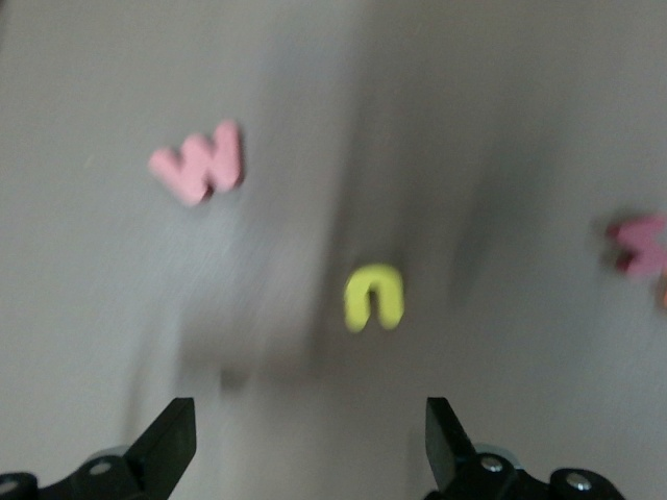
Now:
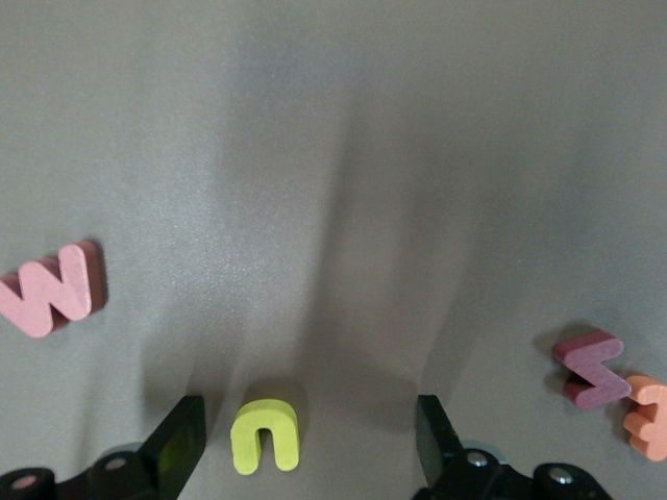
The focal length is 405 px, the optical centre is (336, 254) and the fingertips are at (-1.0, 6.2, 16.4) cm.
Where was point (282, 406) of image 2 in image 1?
[387, 271]
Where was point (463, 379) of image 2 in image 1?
[530, 256]
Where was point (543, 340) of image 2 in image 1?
[598, 222]
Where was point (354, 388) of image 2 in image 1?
[444, 259]
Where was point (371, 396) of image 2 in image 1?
[456, 267]
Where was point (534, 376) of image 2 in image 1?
[591, 254]
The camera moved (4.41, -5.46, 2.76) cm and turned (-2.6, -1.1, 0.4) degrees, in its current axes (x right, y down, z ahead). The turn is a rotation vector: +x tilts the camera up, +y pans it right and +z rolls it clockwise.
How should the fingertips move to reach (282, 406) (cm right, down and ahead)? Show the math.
In image 1: (387, 271)
Lens distortion: small
With the camera's turn undone = (387, 271) rotated by (2.6, 1.1, -0.4) degrees = (395, 252)
Parallax in y = 252 - 406 = -154 px
Pixels from centre = 252 - 254 = -2 px
Depth = (focal length * move down - pixels from centre * move ahead) / parallax = (405 * (-5.46) - (-2) * 2.76) / (-154) = (-2211.3 - (-5.52)) / (-154) = -2205.78 / (-154) = 14.3 cm
Right of the camera = (x - centre x) * depth / focal length = (282 - 336) * 14.3 / 405 = -1.9 cm
Down from the camera = (y - centre y) * depth / focal length = (406 - 254) * 14.3 / 405 = 5.4 cm
Offset = (right, down, depth) - fingertips = (-1.9, 5.4, 14.3) - (-1.0, 6.2, 16.4) = (-0.9, -0.8, -2.1) cm
Is that point where the fingertips would close? maybe
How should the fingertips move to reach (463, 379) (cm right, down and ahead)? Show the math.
In image 1: (530, 256)
Lens distortion: small
With the camera's turn undone = (530, 256) rotated by (2.6, 1.1, -0.4) degrees = (540, 236)
Parallax in y = 236 - 379 = -143 px
Pixels from centre = 236 - 254 = -18 px
Depth = (focal length * move down - pixels from centre * move ahead) / parallax = (405 * (-5.46) - (-18) * 2.76) / (-143) = (-2211.3 - (-49.68)) / (-143) = -2161.62 / (-143) = 15.1 cm
Right of the camera = (x - centre x) * depth / focal length = (463 - 336) * 15.1 / 405 = 4.7 cm
Down from the camera = (y - centre y) * depth / focal length = (379 - 254) * 15.1 / 405 = 4.7 cm
Offset = (right, down, depth) - fingertips = (4.7, 4.7, 15.1) - (-1.0, 6.2, 16.4) = (5.7, -1.5, -1.3) cm
Is that point where the fingertips would close? no
